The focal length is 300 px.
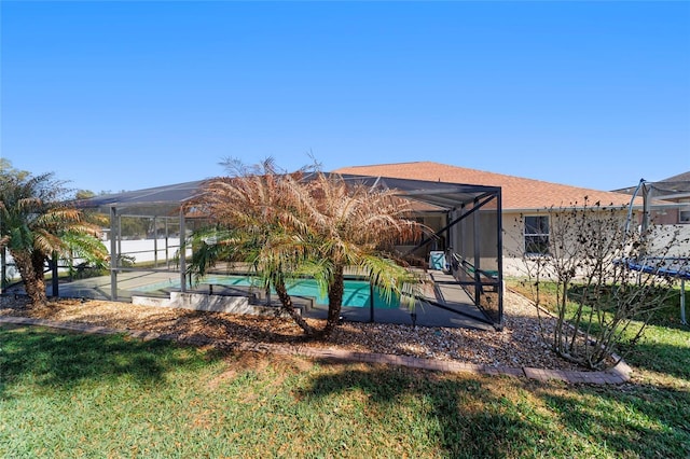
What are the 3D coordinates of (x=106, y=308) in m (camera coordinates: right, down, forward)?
(-6.14, 2.04, 7.63)

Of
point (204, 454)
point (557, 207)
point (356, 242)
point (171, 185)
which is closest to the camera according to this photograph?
point (204, 454)

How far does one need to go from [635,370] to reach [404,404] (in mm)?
3693

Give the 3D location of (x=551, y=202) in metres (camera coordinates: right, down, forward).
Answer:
(9.41, -1.25, 13.52)

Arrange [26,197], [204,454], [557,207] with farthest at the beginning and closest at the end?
[557,207]
[26,197]
[204,454]

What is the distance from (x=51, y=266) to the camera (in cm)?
904

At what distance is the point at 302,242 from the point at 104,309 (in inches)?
265

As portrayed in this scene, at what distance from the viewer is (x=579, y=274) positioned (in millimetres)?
12914

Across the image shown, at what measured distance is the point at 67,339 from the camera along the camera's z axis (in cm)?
549

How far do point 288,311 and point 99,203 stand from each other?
8.07 m

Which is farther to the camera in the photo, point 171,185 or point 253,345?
point 171,185

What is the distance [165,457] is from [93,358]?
301 cm

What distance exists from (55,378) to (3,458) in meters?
1.58

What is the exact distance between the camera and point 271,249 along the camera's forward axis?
399cm

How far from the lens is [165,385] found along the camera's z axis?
12.7ft

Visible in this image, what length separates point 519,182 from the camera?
662 inches

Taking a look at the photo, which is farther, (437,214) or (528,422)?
(437,214)

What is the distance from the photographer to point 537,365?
14.5 feet

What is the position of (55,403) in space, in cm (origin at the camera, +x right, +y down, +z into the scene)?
(-352, 212, 360)

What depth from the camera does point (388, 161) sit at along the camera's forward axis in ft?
85.2

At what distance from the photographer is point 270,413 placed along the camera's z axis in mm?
3307

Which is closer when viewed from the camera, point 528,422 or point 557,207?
point 528,422

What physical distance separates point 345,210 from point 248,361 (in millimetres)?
2695
